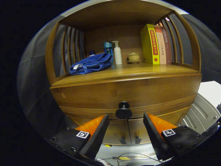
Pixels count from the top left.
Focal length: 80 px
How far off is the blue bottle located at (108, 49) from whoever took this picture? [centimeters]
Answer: Depth: 43 centimeters.
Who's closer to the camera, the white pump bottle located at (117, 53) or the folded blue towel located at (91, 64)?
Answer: That's the folded blue towel.
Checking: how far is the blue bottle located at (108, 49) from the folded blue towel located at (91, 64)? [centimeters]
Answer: Estimated: 23 centimeters.
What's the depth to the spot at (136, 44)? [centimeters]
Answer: Estimated at 45 centimeters.
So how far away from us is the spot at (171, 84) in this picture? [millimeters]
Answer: It's 149 millimeters away.
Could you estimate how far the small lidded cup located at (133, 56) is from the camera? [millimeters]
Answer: It's roughly 403 millimeters from the lens.
